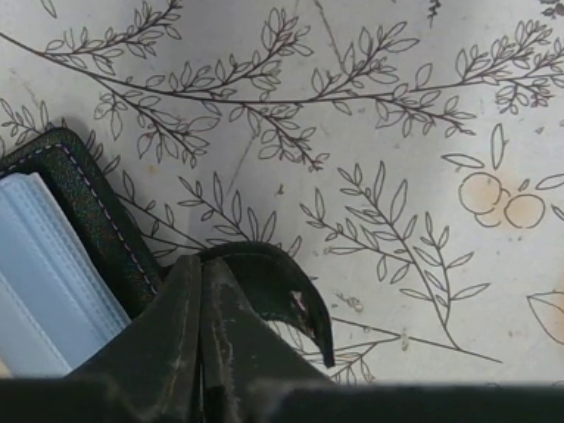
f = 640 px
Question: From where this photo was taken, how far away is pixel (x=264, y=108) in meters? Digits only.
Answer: 0.138

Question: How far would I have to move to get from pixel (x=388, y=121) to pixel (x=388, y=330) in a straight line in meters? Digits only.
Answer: 0.051

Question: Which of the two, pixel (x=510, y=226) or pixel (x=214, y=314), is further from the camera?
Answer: pixel (x=510, y=226)

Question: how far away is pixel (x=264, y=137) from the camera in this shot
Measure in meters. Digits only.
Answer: 0.141

